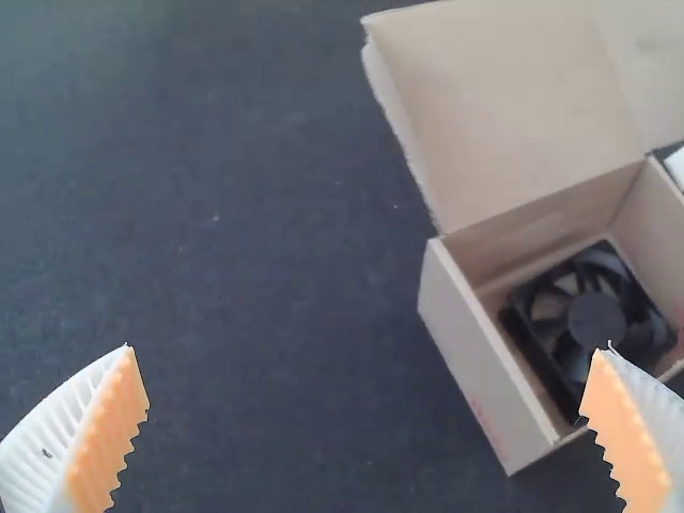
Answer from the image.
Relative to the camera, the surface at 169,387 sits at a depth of 0.356 meters.
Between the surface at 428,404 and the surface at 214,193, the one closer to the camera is the surface at 428,404.
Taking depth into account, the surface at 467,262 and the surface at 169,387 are 0.206 meters apart.
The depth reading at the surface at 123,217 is 0.421 meters.
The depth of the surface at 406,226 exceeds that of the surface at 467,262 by 0.068 meters.
